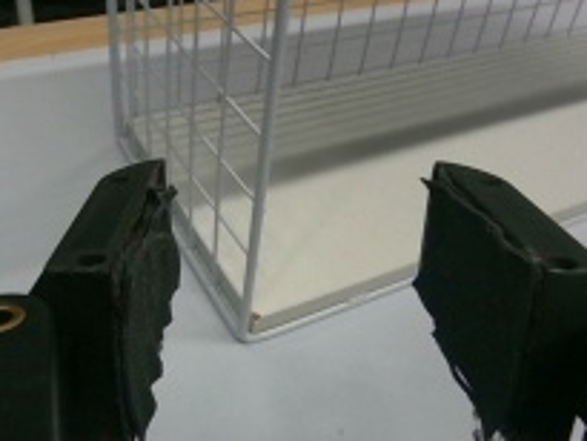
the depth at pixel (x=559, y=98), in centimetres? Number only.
41.0
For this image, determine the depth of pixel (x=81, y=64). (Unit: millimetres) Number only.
391
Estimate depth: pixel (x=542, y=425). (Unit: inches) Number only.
3.3
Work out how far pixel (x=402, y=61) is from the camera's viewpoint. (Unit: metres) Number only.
0.420
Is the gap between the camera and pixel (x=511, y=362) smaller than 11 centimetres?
Yes
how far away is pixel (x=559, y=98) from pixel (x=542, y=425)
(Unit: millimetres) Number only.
369
